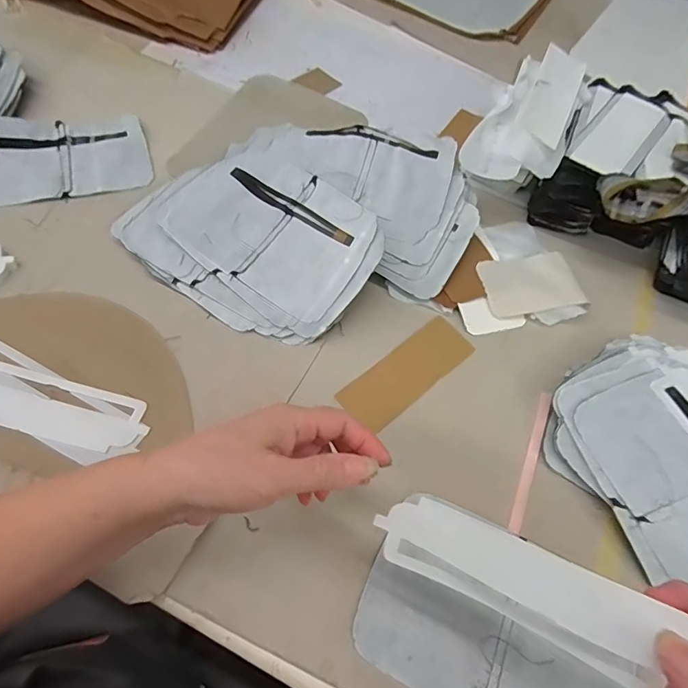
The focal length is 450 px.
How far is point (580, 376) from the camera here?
42.3 cm

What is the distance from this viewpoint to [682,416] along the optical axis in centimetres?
38.8

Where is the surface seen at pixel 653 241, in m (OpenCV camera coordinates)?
(0.365, -0.120, 0.545)

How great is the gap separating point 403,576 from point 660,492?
221 millimetres

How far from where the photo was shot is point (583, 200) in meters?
0.504

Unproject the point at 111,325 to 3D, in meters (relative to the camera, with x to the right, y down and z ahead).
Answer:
(-0.224, -0.017, 0.427)

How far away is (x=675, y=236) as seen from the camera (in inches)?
19.94

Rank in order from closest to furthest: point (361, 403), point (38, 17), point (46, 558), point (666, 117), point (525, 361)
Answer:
point (46, 558) → point (361, 403) → point (525, 361) → point (666, 117) → point (38, 17)

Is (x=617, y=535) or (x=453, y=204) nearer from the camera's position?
(x=617, y=535)

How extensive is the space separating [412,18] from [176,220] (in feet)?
1.831

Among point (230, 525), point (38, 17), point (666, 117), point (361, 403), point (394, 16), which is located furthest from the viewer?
point (394, 16)

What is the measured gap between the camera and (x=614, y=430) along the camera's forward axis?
393 millimetres

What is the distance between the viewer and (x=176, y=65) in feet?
2.062

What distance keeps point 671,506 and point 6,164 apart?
2.418ft

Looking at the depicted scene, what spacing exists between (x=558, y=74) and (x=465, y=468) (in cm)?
43.4

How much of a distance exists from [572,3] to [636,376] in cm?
73.2

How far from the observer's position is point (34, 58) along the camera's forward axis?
56.4 cm

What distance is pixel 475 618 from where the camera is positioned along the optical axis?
0.329 metres

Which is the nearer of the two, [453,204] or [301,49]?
[453,204]

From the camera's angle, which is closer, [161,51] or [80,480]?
[80,480]

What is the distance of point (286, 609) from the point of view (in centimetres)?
32.5

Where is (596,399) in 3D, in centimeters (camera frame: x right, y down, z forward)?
(22.5, 5.0, 40.7)

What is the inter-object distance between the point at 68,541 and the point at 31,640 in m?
0.289
